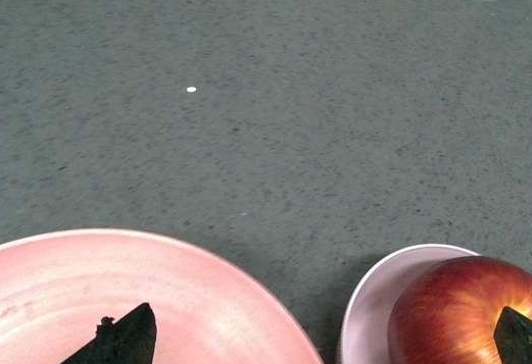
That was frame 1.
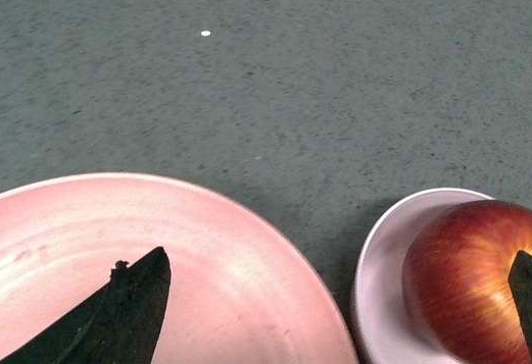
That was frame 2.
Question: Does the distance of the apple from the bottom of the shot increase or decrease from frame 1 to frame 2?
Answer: increase

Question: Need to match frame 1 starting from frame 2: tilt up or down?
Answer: up

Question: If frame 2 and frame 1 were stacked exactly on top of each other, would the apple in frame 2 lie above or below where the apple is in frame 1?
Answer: above

